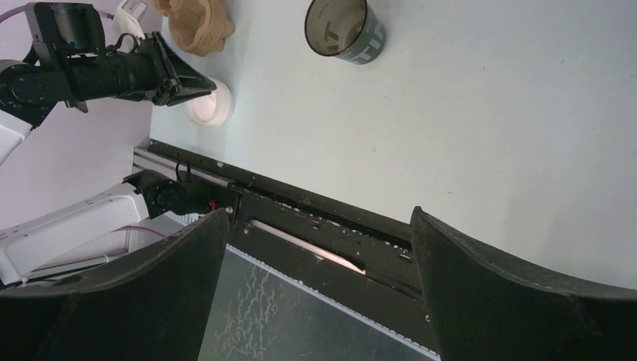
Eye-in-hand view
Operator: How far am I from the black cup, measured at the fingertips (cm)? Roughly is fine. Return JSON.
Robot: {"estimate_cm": 37}
